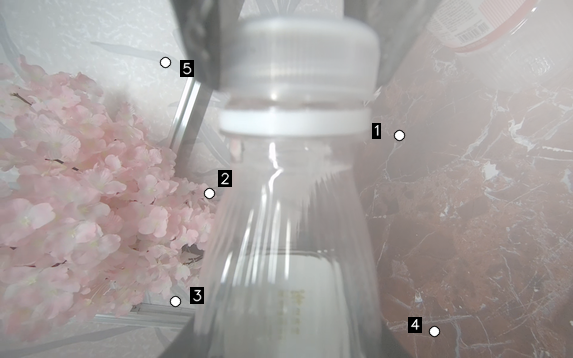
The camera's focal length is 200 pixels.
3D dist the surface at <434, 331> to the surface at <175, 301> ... 614 millimeters
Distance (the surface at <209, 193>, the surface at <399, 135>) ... 382 millimeters
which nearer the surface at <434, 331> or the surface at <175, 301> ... the surface at <434, 331>
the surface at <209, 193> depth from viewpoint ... 403 millimeters
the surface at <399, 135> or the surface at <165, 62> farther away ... the surface at <165, 62>
